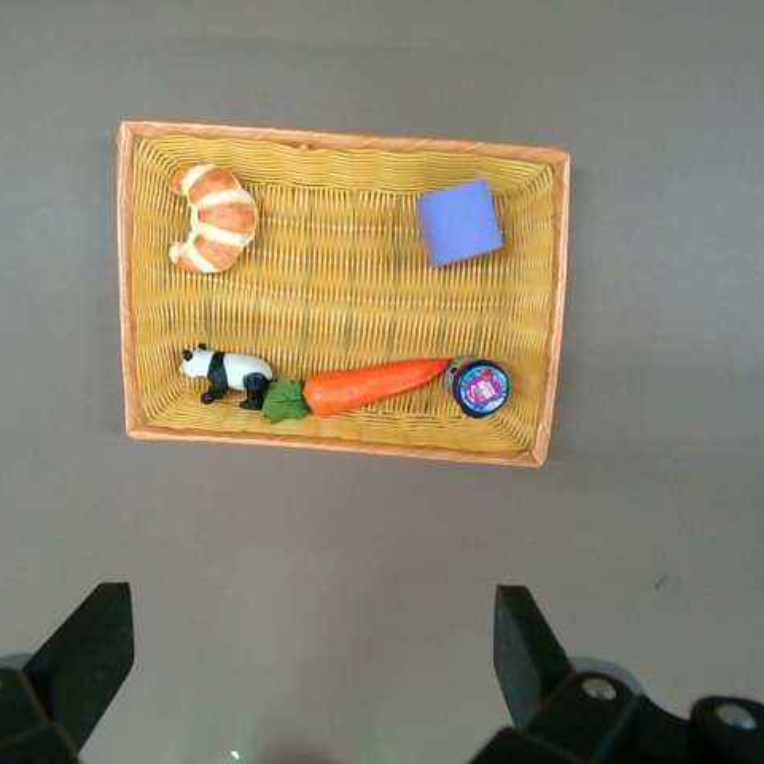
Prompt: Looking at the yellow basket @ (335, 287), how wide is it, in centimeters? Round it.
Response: 28

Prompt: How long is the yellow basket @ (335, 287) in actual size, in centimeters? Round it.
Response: 40

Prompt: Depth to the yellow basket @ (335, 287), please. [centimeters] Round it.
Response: 61

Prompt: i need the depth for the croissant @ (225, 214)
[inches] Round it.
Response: 22

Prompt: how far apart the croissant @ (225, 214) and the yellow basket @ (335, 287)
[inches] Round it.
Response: 5

